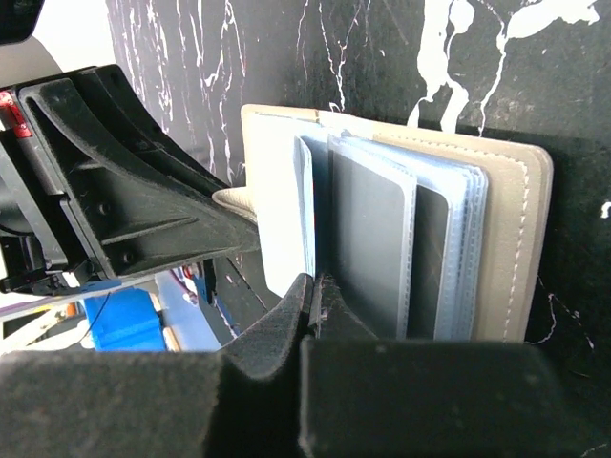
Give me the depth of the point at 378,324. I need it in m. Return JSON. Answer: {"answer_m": 0.127}
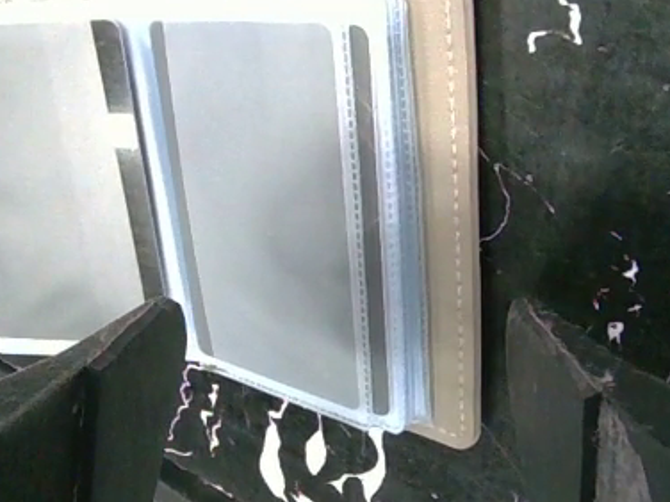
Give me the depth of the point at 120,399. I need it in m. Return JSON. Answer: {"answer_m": 0.113}
